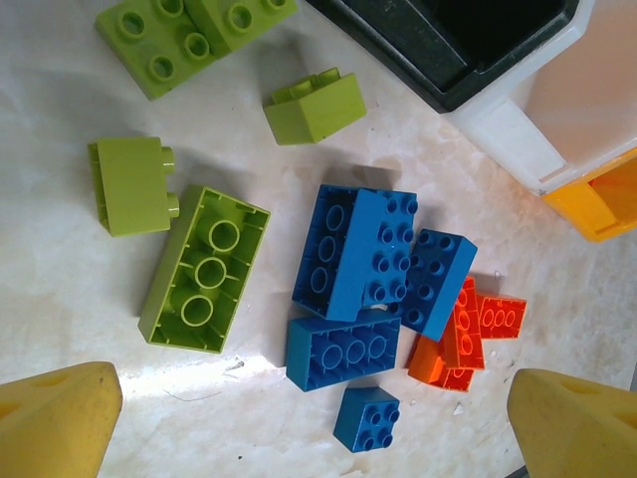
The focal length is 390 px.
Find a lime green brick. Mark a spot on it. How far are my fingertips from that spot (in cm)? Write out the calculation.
Where the fingertips would meet: pixel (315, 385), depth ≈ 9.4 cm
Lime green brick: pixel (323, 104), depth ≈ 16.2 cm
Forward = object depth - fingertip depth = 16.2 - 9.4 = 6.8 cm
Right of the fingertips ≈ 0.4 cm
Down from the fingertips ≈ -9.2 cm
Total distance = √(forward² + right² + down²) = √(6.8² + 0.4² + (-9.2)²) = 11.4 cm
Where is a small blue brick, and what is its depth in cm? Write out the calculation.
Position in the image: (368, 415)
Edge pixels: (358, 451), (376, 387)
Size in pixels = √((376 - 358)² + (451 - 387)²) = 66 px
Actual size ≈ 3.9 cm
Depth = focal length × actual size / size in pixels = 390 × 3.9 / 66 = 23.0 cm
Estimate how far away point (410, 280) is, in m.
0.245
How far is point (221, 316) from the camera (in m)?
0.169
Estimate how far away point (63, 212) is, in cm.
14.4
